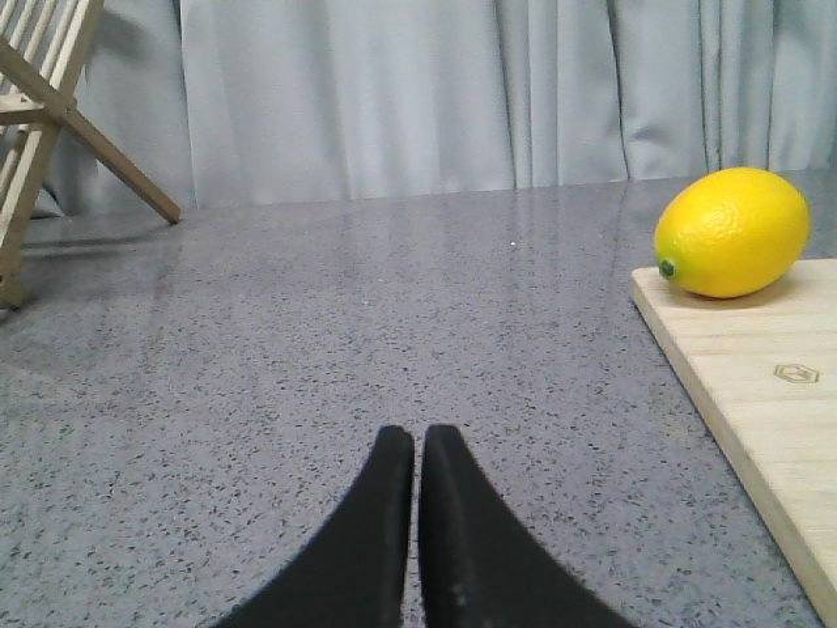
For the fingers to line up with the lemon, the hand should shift 160 mm right.
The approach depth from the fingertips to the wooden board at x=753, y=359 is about 163 mm.
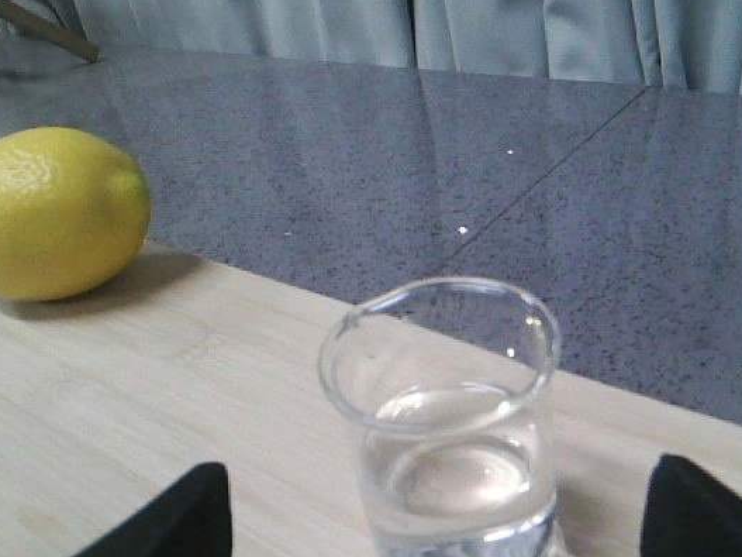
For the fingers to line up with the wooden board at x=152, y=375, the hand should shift 99 mm left.
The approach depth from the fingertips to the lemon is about 150 mm.
